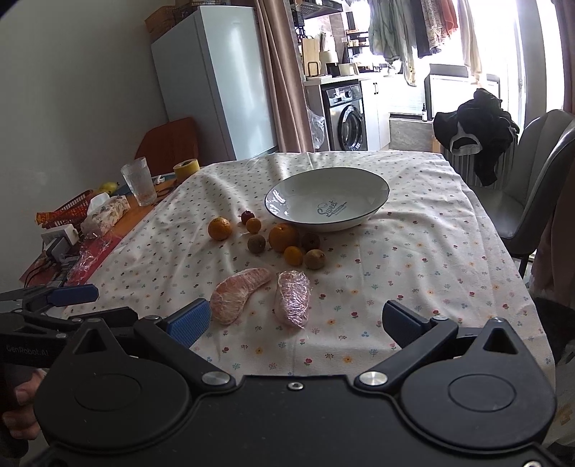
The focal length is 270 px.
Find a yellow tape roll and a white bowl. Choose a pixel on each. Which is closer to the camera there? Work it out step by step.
Yellow tape roll: pixel (184, 169), depth: about 73.7 cm
White bowl: pixel (332, 198), depth: about 47.7 cm
Compare the depths: 47.7 < 73.7
Closer to the camera: white bowl
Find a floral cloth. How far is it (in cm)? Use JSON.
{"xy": [432, 252], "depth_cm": 32.4}
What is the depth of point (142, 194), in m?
0.649
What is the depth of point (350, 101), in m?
1.956
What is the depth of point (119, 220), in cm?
62.6
